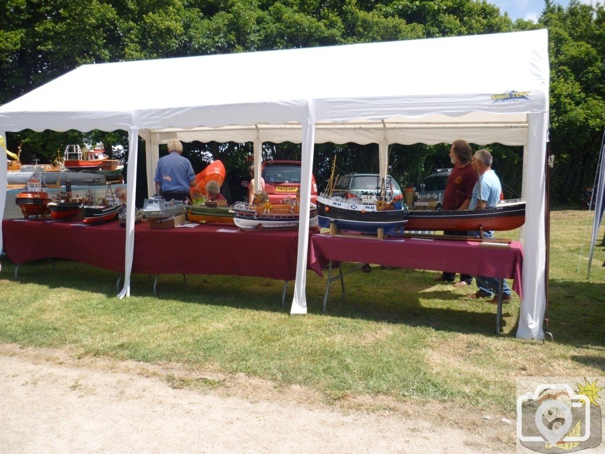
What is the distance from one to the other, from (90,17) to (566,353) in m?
12.6

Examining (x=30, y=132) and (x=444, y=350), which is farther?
(x=30, y=132)

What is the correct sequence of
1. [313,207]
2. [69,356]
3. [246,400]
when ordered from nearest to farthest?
[246,400], [69,356], [313,207]

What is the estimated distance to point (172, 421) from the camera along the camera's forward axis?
3.45m

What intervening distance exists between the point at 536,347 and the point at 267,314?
8.78 ft

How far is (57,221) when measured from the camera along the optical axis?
7.32 meters

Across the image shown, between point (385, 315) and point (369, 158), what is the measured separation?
34.6ft

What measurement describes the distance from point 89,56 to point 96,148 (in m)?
4.76

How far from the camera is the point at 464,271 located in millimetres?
5113

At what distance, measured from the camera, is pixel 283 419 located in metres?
3.47

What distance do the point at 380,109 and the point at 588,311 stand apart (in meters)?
3.27

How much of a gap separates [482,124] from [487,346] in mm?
4207

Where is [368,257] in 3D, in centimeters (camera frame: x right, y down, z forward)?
(69, 32, 551)

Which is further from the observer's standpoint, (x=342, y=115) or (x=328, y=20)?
(x=328, y=20)

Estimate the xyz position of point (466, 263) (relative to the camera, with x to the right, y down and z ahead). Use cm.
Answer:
(159, 36, 512)

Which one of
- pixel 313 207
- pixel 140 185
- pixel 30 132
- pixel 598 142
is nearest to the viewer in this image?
pixel 313 207

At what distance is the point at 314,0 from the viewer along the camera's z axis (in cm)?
1617

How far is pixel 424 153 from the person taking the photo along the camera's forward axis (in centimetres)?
1561

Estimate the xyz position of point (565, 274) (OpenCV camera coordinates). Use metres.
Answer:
(3.84, 0.70, 7.70)

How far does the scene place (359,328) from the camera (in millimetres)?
5223

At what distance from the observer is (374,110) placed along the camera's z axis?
17.3ft

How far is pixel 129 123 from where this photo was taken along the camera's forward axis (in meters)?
6.24

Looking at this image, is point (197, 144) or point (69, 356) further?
point (197, 144)
